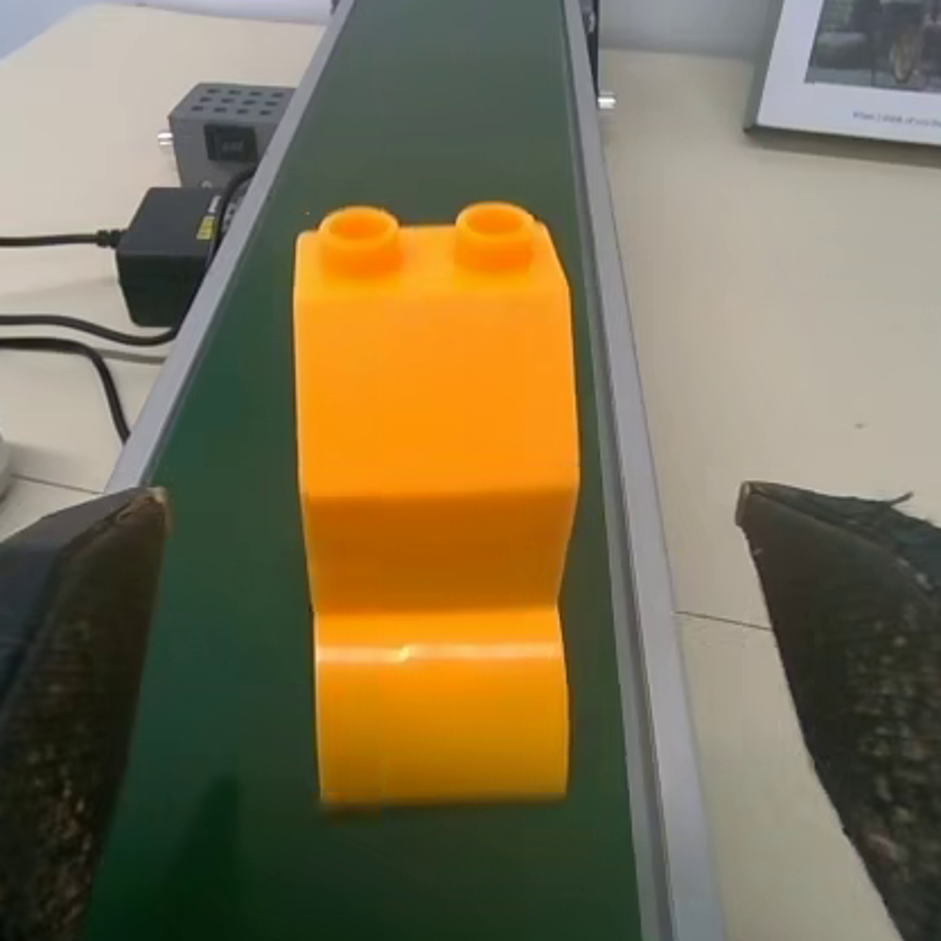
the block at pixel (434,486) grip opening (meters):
0.032
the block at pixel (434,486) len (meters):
0.071
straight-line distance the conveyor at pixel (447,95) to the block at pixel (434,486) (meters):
0.238
